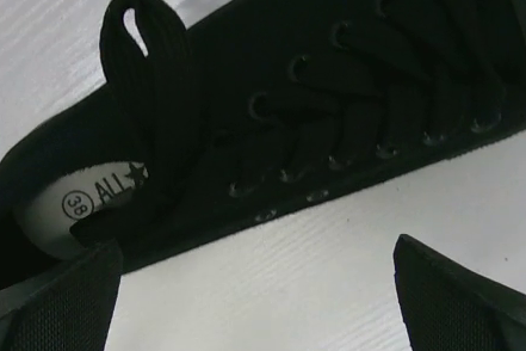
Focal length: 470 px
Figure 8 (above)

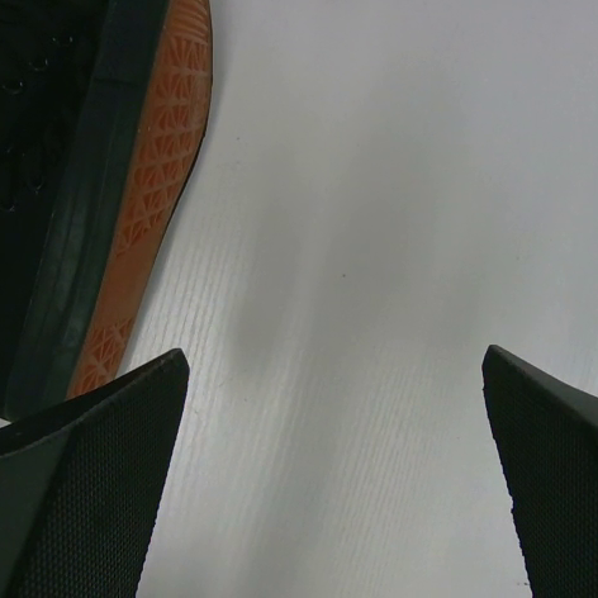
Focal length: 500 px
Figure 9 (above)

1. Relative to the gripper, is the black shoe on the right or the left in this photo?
left
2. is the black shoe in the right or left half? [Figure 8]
right
